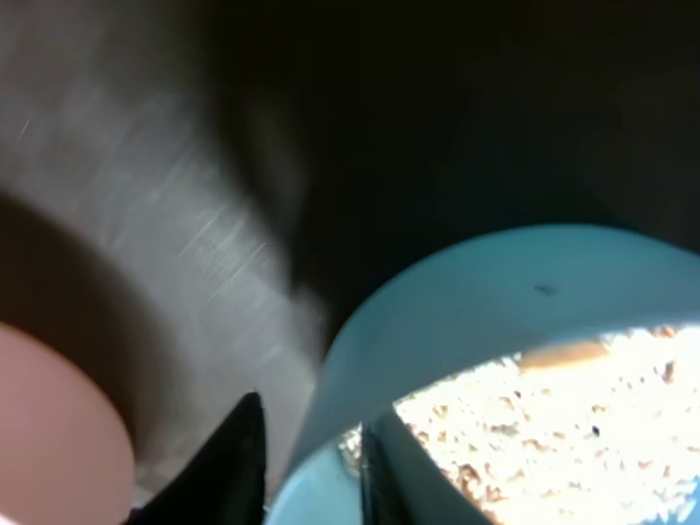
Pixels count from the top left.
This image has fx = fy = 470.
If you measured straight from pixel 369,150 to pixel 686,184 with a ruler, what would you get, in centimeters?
about 6.5 centimeters

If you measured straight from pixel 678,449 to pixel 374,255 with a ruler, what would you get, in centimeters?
about 9.6 centimeters

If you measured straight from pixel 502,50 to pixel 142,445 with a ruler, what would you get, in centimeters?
about 14.5 centimeters

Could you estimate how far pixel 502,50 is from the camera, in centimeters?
about 8.8 centimeters

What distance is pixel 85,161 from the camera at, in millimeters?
about 96 millimeters

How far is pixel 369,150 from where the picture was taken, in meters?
about 0.097 meters

